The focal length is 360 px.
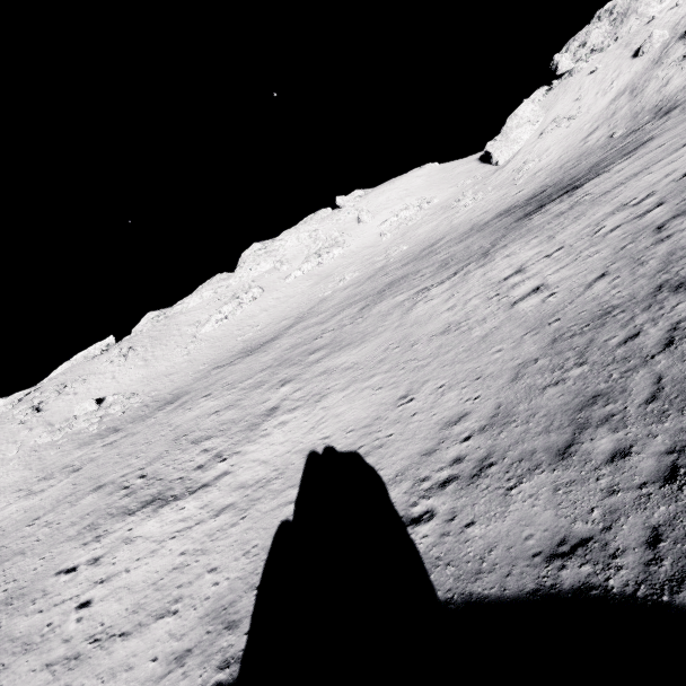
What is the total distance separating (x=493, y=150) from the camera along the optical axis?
5995 centimetres

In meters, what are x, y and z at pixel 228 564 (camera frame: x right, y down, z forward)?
(-3.96, 7.65, 12.40)

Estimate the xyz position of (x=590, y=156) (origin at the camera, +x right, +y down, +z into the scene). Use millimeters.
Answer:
(26173, -19761, 38301)

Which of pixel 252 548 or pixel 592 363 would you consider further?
pixel 252 548

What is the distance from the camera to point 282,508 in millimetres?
13863

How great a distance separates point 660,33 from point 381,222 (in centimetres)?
4090

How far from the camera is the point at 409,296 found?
1075 inches

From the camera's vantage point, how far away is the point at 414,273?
33167mm

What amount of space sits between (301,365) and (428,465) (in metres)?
16.6

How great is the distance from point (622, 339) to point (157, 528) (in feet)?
64.4

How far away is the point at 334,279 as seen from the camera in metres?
53.7

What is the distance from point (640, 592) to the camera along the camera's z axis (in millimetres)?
5493

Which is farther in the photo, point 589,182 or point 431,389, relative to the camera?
point 589,182

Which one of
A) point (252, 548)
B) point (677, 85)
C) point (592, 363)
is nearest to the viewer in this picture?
point (592, 363)

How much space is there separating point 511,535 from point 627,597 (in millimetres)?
2281

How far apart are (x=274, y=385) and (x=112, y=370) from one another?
122 feet

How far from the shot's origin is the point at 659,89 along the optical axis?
39382mm

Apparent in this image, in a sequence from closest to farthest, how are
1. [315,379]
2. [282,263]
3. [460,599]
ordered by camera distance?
[460,599], [315,379], [282,263]

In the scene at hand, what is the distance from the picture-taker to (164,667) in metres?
9.83

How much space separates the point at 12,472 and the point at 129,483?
22.8m

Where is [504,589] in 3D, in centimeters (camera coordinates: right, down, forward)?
(308, 469, 682)

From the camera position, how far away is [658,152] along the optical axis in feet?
68.9
